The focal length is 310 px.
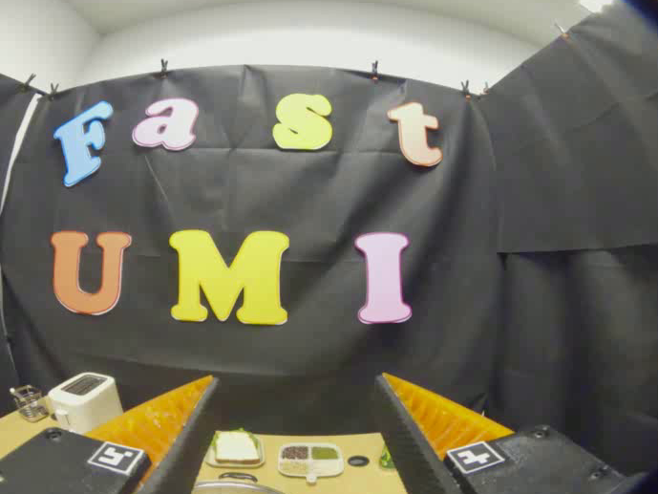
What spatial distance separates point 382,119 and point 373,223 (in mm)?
425

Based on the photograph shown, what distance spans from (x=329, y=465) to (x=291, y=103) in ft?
4.014

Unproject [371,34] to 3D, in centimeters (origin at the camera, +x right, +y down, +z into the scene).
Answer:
(22.4, -106.8, 105.0)

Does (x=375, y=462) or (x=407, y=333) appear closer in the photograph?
(x=375, y=462)

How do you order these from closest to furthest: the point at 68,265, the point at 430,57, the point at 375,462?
the point at 375,462 < the point at 68,265 < the point at 430,57

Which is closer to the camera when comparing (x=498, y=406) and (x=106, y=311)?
(x=106, y=311)

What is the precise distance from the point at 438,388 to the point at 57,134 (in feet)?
5.343

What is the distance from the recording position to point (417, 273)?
933 mm

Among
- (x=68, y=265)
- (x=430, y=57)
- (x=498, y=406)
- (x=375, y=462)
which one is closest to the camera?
(x=375, y=462)

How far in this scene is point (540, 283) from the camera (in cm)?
78.0

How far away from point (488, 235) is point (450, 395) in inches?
24.90

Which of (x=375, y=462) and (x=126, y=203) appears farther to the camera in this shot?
(x=126, y=203)

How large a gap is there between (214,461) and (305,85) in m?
1.324

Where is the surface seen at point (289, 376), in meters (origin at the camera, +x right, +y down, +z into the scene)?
(-0.110, 0.443, 0.845)

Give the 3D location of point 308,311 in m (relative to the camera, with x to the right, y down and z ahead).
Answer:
(-0.057, 0.213, 0.885)

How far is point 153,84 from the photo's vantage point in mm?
845

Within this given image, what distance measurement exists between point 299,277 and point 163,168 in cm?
58.6

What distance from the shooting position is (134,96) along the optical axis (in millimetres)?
808

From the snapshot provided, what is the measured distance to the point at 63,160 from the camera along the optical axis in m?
0.675

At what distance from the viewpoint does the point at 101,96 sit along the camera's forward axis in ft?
2.429

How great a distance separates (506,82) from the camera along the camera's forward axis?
85.1 cm

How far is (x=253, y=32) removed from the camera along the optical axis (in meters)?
0.999

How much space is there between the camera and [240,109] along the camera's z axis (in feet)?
3.042
